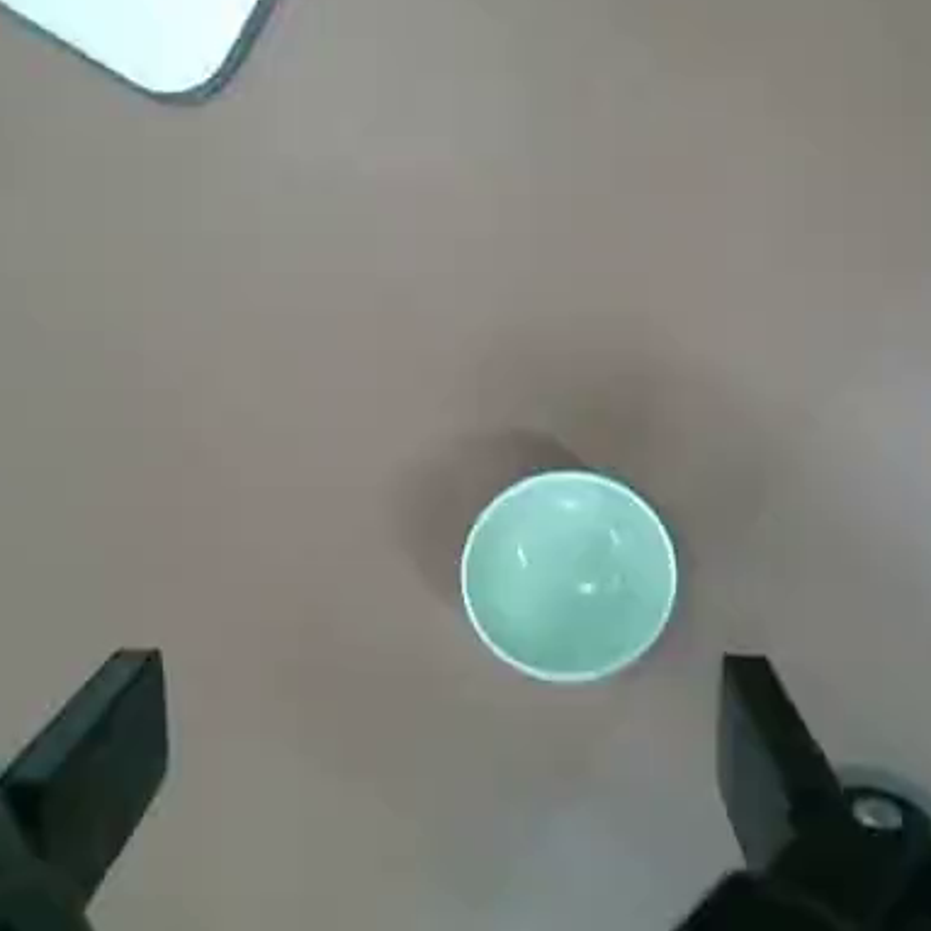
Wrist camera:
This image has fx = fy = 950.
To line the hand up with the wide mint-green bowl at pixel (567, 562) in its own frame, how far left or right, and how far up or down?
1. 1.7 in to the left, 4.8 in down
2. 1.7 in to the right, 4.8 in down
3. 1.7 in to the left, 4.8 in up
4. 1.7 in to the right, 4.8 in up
2. 1.7 in to the right, 4.8 in down
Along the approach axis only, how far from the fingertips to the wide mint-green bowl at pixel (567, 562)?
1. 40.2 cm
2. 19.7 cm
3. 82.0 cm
1. 40.2 cm
